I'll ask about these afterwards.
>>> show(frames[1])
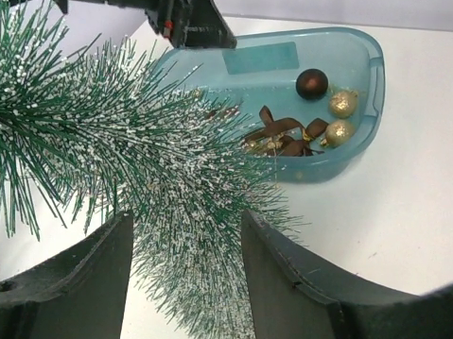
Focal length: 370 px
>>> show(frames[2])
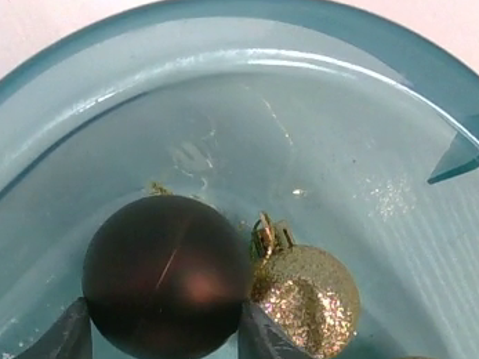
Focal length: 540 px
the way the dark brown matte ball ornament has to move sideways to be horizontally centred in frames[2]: right.
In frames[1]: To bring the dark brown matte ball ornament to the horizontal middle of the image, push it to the left.
